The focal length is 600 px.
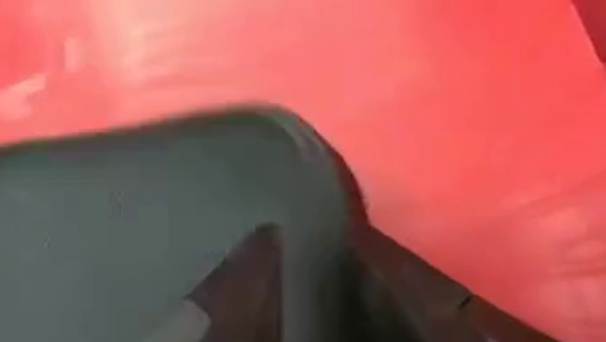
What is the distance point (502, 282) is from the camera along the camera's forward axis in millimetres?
199

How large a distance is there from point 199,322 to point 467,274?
151mm

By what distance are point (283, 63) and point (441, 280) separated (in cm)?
15.9

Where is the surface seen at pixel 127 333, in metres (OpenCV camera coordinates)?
(-0.051, 0.047, 0.172)

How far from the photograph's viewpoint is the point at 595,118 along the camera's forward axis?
0.683 feet

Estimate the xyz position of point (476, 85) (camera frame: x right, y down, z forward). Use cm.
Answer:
(6.1, -3.1, 21.6)

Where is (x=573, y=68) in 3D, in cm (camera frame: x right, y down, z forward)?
(9.4, -3.6, 21.3)

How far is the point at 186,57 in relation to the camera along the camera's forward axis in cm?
23.2

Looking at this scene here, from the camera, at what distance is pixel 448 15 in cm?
22.4

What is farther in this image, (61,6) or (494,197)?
(61,6)

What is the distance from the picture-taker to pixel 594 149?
0.206m

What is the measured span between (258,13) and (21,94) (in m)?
0.103

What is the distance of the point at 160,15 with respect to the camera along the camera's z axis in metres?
0.238

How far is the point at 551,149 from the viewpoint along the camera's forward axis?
0.207m

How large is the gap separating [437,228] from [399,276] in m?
0.129

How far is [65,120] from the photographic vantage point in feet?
0.759

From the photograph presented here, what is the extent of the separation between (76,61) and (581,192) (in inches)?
7.68

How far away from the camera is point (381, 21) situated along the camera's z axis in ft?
0.743

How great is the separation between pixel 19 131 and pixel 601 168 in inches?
8.52
